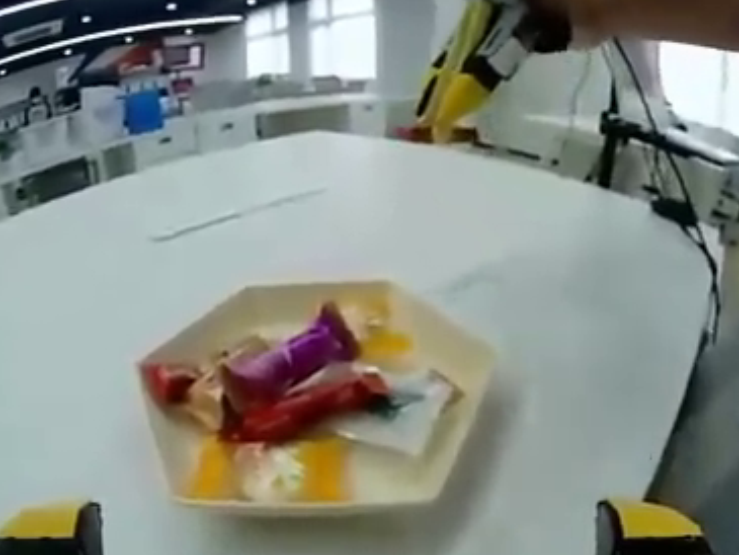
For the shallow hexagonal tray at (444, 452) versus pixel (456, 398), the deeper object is pixel (456, 398).
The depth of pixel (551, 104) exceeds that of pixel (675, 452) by 3.92 m.
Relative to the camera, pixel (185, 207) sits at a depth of 0.66 m.
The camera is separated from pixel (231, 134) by 2.62 m.
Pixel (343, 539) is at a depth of 0.17 m.
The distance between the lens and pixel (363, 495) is 0.19 m.
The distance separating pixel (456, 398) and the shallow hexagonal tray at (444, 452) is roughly 0.05 m.
